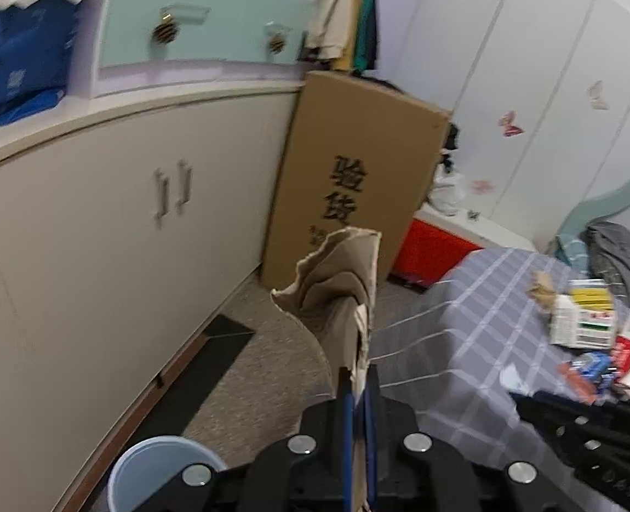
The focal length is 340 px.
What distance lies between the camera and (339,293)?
0.381ft

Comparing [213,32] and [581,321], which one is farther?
[213,32]

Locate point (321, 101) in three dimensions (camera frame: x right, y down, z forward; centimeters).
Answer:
(1.0, -45.6, 92.1)

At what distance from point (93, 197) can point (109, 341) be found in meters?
0.310

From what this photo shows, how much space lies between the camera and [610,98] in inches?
39.93

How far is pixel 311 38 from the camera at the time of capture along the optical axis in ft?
3.119

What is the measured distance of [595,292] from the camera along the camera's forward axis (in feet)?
1.083

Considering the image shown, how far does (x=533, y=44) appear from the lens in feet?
3.559

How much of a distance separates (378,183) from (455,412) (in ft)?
2.773

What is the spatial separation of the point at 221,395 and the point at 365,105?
92.4 centimetres

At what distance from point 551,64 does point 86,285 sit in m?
1.851

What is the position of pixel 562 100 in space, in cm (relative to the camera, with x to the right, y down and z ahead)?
(112.0, -78.0, 114.5)

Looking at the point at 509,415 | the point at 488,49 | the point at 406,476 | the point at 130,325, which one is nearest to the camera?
the point at 406,476

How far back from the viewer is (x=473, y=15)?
113.3 cm

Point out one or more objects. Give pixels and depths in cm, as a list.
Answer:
- long cream cabinet (78, 255): 45.3 cm
- red crate (434, 249): 138.0 cm
- crumpled tan paper (338, 293): 11.6 cm
- pale blue bin (154, 474): 54.5 cm
- tall cardboard box (351, 172): 99.4 cm
- checked bedcover (461, 342): 25.5 cm

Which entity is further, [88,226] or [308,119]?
[308,119]

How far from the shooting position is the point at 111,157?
449 millimetres

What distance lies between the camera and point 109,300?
56.2cm
